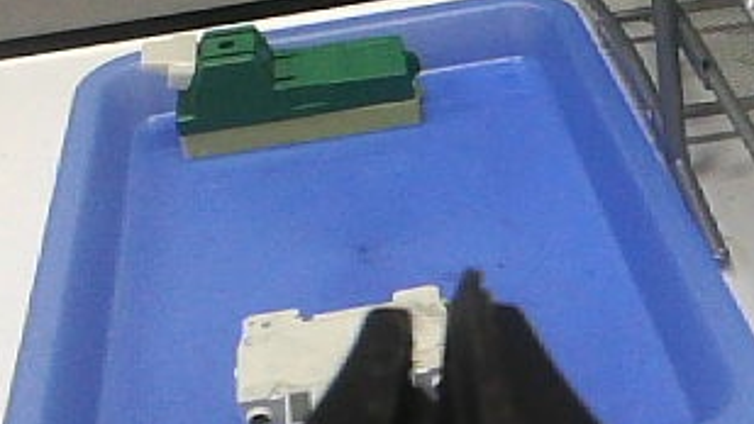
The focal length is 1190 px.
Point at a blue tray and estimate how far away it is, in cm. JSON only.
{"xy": [530, 179], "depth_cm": 54.7}
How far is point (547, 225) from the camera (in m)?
0.517
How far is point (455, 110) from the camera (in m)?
0.601
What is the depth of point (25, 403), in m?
0.422
